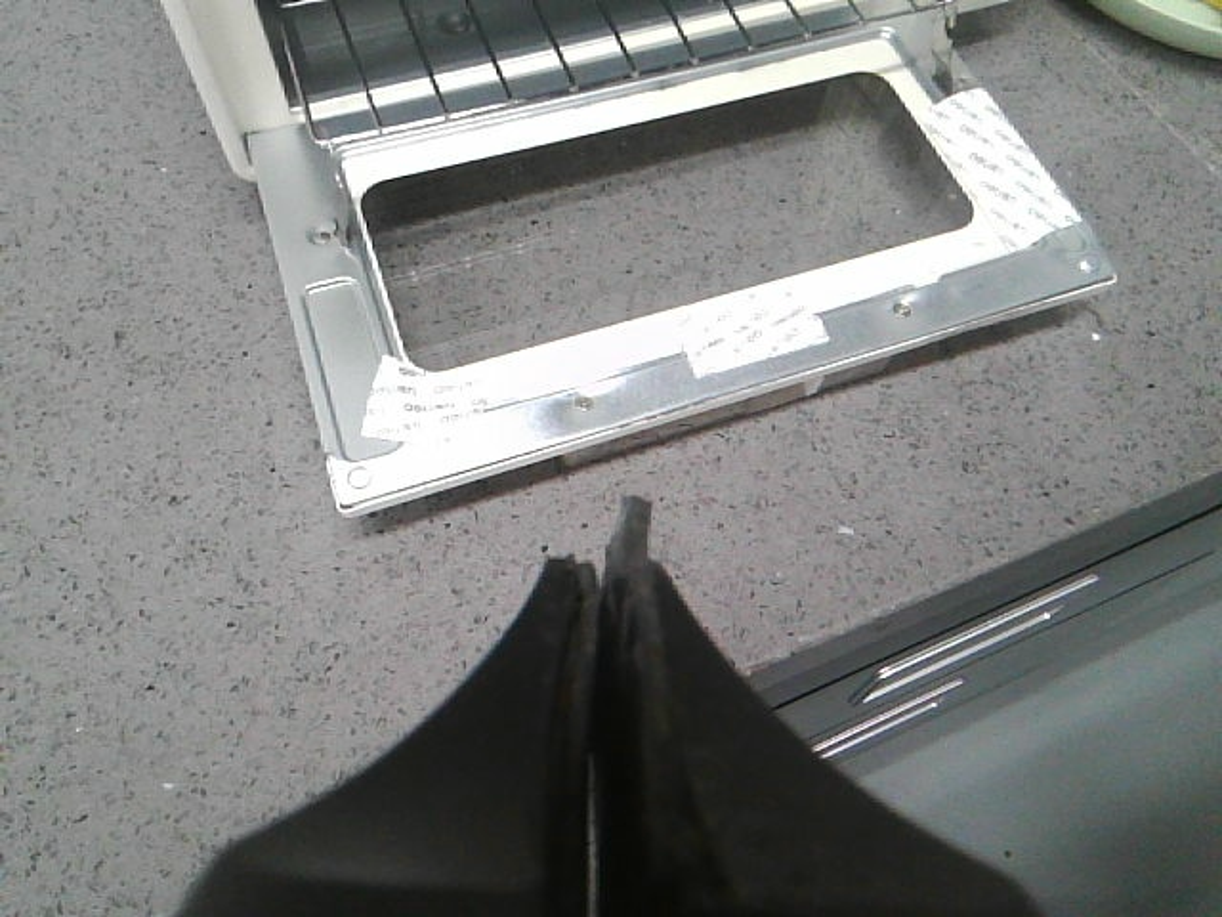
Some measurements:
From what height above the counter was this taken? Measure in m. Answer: The camera is at 0.297 metres.
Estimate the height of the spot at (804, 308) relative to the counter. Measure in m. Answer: Its height is 0.035 metres.
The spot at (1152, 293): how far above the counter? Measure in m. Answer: It's 0.000 metres up.
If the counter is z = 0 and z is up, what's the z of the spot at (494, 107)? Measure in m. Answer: It's 0.042 metres up.
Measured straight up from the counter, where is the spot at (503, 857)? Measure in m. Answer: Its height is 0.233 metres.
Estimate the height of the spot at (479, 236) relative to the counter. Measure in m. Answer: It's 0.000 metres up.
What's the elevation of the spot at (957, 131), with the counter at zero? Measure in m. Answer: Its height is 0.038 metres.
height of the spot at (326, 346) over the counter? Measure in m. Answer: It's 0.037 metres up.
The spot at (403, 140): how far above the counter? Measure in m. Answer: It's 0.040 metres up.
